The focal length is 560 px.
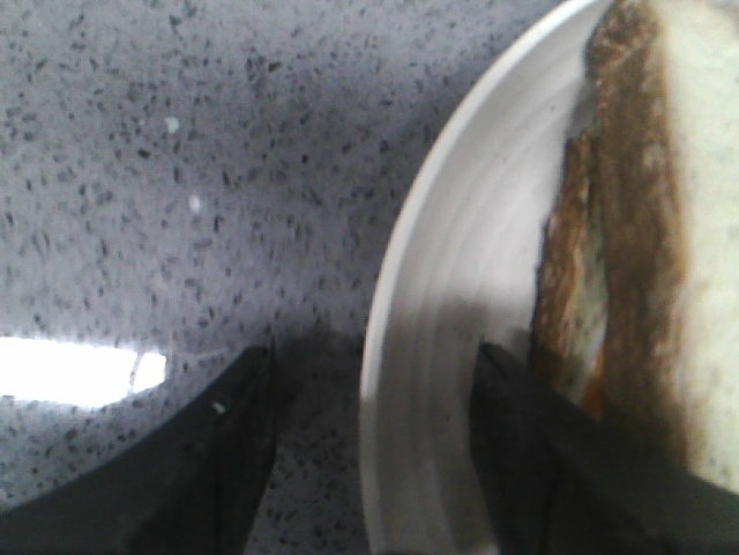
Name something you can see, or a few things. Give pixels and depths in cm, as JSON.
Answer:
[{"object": "bread", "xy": [693, 230], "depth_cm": 9.6}]

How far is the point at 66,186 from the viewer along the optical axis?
0.120 metres

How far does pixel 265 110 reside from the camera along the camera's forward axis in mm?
127

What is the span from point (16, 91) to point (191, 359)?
0.218ft

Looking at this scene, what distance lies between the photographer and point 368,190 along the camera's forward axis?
0.426 feet

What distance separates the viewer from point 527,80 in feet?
0.383

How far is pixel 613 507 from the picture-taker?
0.213ft

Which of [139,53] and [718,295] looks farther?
[139,53]

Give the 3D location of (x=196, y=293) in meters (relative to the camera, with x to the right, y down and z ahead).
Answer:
(-0.038, 0.009, 0.123)

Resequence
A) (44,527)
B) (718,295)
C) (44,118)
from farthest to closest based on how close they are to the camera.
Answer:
(44,118) > (718,295) > (44,527)

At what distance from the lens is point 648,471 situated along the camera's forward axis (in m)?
0.073

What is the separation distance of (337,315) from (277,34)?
0.212 feet

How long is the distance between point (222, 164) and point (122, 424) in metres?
0.059

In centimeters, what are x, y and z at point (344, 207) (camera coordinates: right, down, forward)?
(-0.6, -1.0, 12.9)

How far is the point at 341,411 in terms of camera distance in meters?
0.127

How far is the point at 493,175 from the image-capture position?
12.5 centimetres

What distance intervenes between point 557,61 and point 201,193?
0.081 metres

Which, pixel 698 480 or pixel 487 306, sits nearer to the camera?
pixel 698 480
